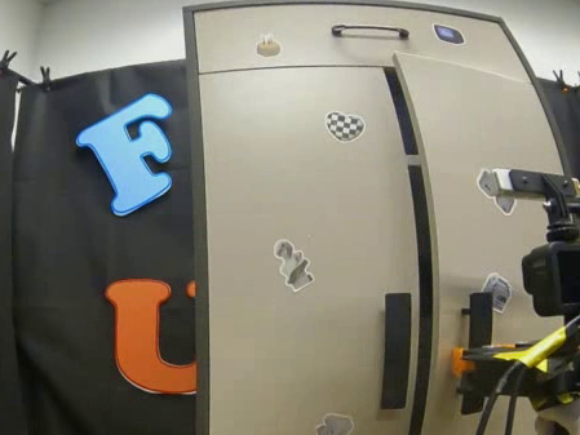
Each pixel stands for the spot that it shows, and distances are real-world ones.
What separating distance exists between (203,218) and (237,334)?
15.9cm

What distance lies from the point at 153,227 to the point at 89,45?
1.12 metres

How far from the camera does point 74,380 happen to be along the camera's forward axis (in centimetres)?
84.7

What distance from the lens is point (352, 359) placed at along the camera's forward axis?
45.1 centimetres

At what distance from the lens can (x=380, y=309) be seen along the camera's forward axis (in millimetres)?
465

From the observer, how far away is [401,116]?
52.2cm

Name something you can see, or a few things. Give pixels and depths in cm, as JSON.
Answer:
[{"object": "black vertical handle", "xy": [397, 350], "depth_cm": 45.1}, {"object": "beige shoe cabinet", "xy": [248, 30], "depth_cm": 54.2}]

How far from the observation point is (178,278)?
91.9 cm

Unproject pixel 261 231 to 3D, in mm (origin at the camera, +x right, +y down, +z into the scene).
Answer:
(-33, 19, 477)

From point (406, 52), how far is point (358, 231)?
311mm

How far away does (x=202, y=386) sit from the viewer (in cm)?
43.8

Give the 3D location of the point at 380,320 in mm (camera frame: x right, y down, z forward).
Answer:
(110, 130, 463)

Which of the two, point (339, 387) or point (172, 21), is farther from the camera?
point (172, 21)

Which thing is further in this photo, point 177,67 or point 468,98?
point 177,67

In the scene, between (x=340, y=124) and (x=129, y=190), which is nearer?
(x=340, y=124)

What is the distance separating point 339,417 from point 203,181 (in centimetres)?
35.8

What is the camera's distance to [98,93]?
1005 mm

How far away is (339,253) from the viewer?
47.5 centimetres
